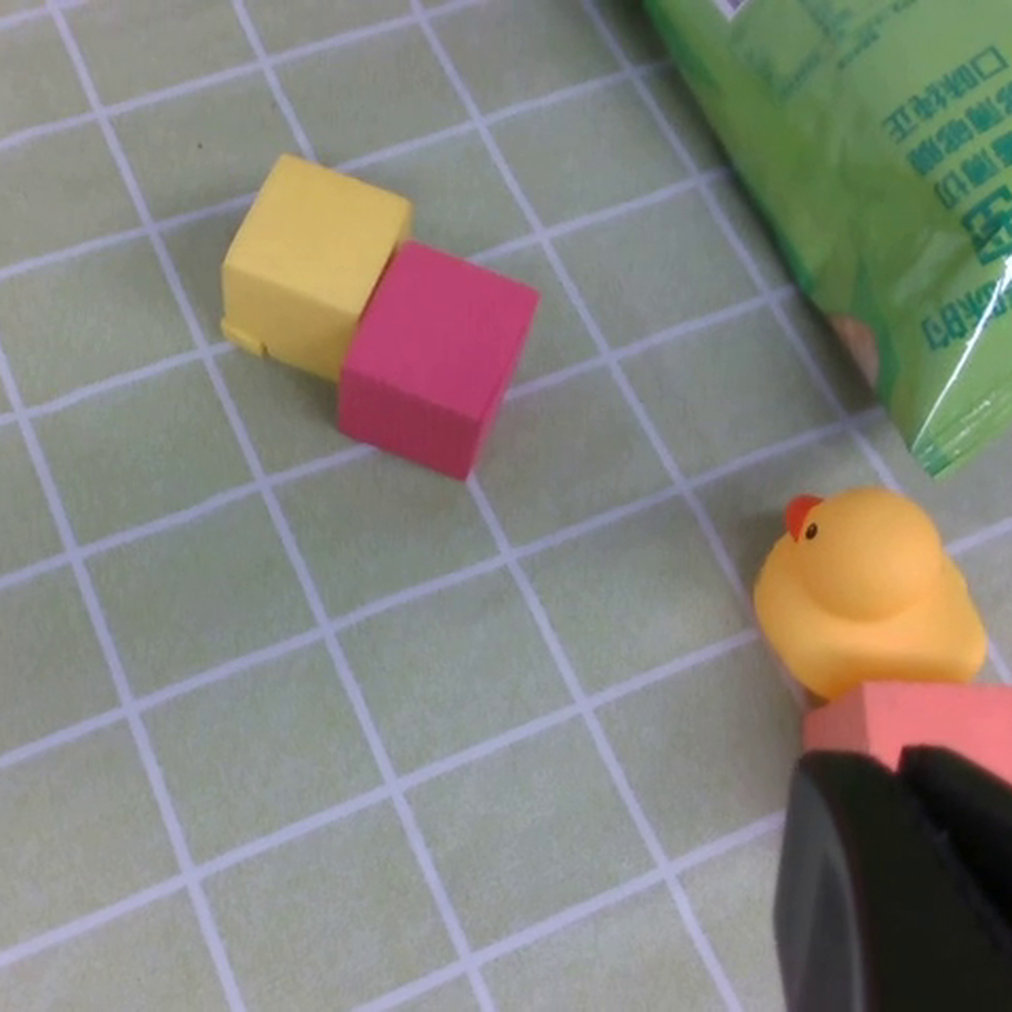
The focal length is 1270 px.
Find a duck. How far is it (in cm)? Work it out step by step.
Location: (869, 591)
Edges: (756, 609), (962, 576)
Span in pixels = √((962 - 756)² + (609 - 576)²) = 209 px
Physical span ≈ 4.7 cm
Distance = focal length × physical span / span in pixels = 1270 × 4.7 / 209 = 28.6 cm
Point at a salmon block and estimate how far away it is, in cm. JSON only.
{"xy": [922, 728], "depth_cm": 27.0}
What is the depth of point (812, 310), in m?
0.351
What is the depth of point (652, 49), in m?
0.385
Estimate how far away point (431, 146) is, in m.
0.367
